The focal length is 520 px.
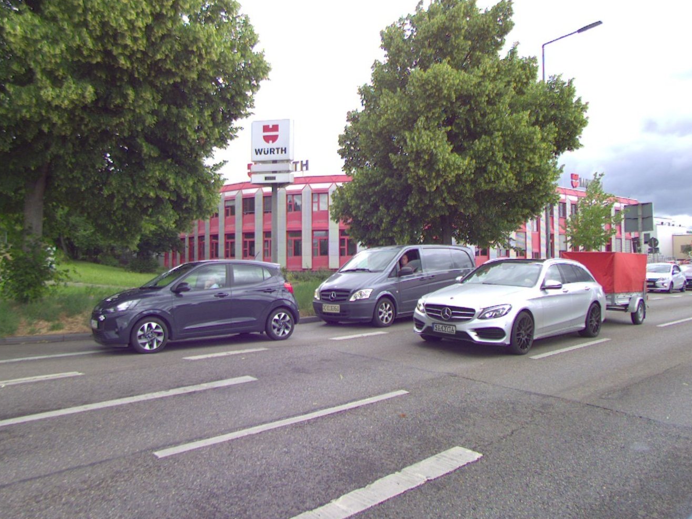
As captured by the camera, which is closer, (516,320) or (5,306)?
(516,320)

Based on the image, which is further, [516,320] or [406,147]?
[406,147]

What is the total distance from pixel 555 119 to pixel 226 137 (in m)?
11.8

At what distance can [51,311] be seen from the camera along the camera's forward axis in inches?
424

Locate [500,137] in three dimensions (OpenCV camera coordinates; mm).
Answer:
(4946, -3803, 17335)

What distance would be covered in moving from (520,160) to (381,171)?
15.4ft

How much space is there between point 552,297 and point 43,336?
9302 millimetres

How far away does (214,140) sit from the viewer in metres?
12.7

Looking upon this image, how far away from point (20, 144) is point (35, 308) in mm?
3882

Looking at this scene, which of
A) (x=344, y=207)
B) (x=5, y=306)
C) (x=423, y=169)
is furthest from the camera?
(x=344, y=207)

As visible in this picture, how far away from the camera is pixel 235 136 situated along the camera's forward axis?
40.1 ft

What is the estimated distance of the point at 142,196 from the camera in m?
11.6

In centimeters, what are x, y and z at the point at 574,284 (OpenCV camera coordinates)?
(407, 43, 981)

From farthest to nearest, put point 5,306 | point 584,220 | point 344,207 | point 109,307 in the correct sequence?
1. point 584,220
2. point 344,207
3. point 5,306
4. point 109,307

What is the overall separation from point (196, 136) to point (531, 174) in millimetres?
11525

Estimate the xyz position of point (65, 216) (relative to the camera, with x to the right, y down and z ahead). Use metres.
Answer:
(-6.97, -1.02, 12.36)

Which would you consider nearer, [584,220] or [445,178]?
[445,178]

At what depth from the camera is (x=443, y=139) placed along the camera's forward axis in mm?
16692

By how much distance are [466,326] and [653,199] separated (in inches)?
1274

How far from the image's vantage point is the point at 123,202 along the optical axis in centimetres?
1213

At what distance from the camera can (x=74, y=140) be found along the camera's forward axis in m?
9.50

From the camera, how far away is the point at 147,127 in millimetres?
10797

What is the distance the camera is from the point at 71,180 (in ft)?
36.3
